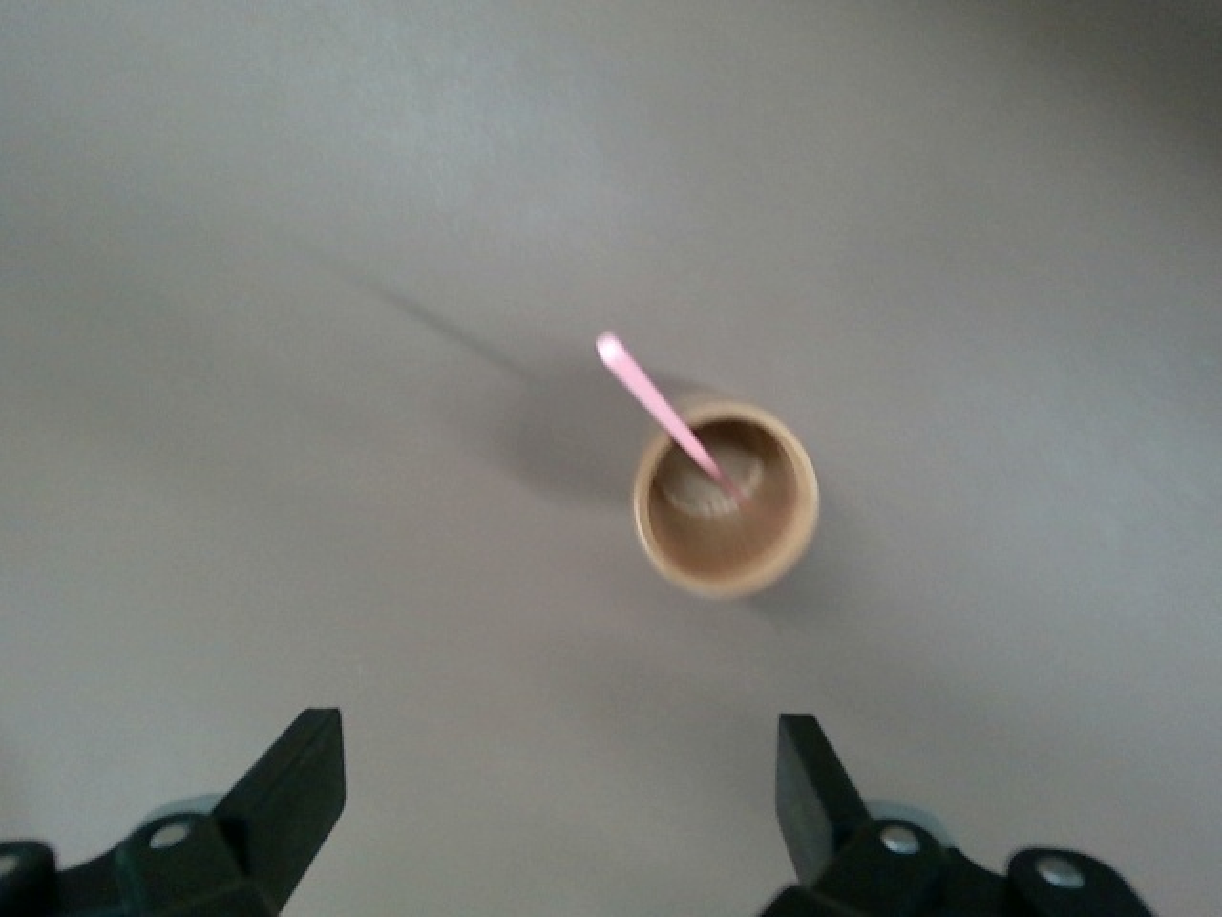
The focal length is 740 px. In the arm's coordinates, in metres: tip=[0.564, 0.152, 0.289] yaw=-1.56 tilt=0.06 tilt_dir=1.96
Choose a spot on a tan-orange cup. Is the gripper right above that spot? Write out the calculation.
Tan-orange cup: pixel (724, 497)
Going straight down, the gripper lands at: (620, 493)
Gap right in the picture ≈ 0.061 m
Gap up in the picture ≈ 0.000 m
Picture right, in the arm's axes = (cos(yaw), sin(yaw)) = (cos(-1.56), sin(-1.56)) = (0.011, -1.000)
Picture up, in the arm's axes = (-sin(yaw), cos(yaw)) = (1.000, 0.011)
Move = gap right · picture right + gap up · picture up = 0.061 · (0.011, -1.000) + 0.000 · (1.000, 0.011) = (0.001, -0.061) m
Goal = tip + move = (0.564, 0.152) + (0.001, -0.061) = (0.565, 0.091) m
Length of the move = √(0.001² + (-0.061)²) = 0.061 m
Lined up (within 0.02 m)? 0.061 ≥ 0.02, so no
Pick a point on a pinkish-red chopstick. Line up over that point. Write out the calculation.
Pinkish-red chopstick: pixel (659, 404)
Going straight down, the gripper lands at: (620, 493)
Gap right in the picture ≈ 0.023 m
Gap up in the picture ≈ 0.062 m
Picture right, in the arm's axes = (cos(yaw), sin(yaw)) = (cos(-1.56), sin(-1.56)) = (0.011, -1.000)
Picture up, in the arm's axes = (-sin(yaw), cos(yaw)) = (1.000, 0.011)
Move = gap right · picture right + gap up · picture up = 0.023 · (0.011, -1.000) + 0.062 · (1.000, 0.011) = (0.062, -0.022) m
Goal = tip + move = (0.564, 0.152) + (0.062, -0.022) = (0.626, 0.130) m
Length of the move = √(0.062² + (-0.022)²) = 0.066 m
Lined up before moving (within 0.02 m)? 0.066 ≥ 0.02, so no
